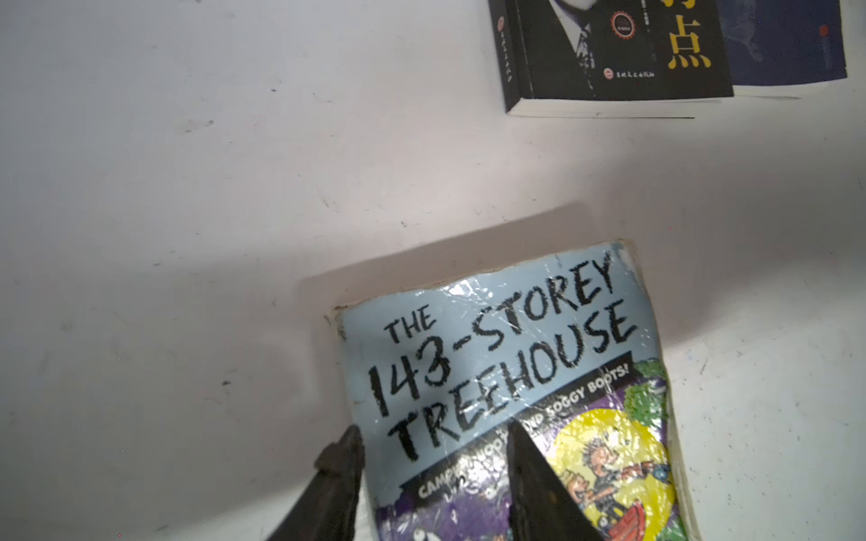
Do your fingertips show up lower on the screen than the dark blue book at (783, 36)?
yes
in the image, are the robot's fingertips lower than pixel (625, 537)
no
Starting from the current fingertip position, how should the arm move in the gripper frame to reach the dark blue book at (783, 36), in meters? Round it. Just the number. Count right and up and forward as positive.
[+0.26, +0.13, +0.21]
